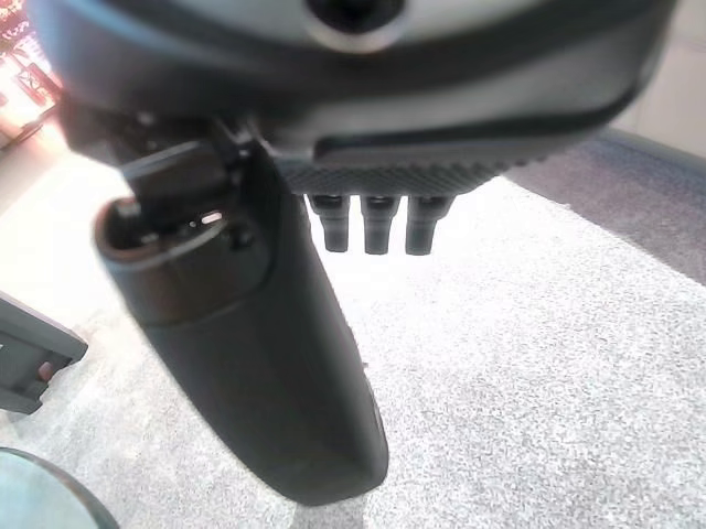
> What's the depth to the point at (111,203)?
about 61 mm
> How far back from the lens is the point at (483,349)?
about 505 mm
> The point at (521,252) farther than the point at (608,362) by?
about 152 mm
> Estimate the true distance between the point at (111,203) and the point at (13,468).
about 337 mm
> Along the camera's depth axis, how much farther is the point at (195,425) than the point at (13,468)?
about 368 mm
> Need depth of the point at (57,429) from the camera.
about 734 mm
> How far is it from the point at (57,429) over to the point at (483,349)?
about 911 mm
> How far would I have to move to get from the point at (608,362) to the point at (195,425) in a straight line?
about 675 mm
